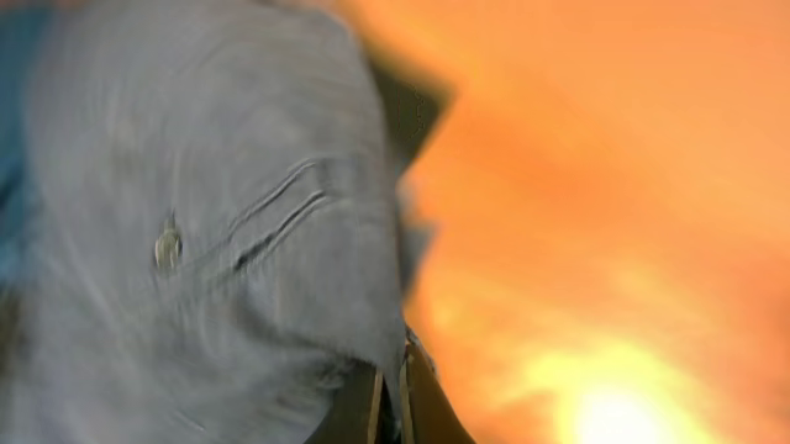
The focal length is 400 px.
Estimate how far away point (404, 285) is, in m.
0.406
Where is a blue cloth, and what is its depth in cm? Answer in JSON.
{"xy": [22, 22], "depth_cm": 37.3}
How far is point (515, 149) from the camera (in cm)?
47.2
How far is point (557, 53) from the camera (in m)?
0.488
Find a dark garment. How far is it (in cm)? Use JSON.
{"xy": [206, 137], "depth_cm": 39.8}
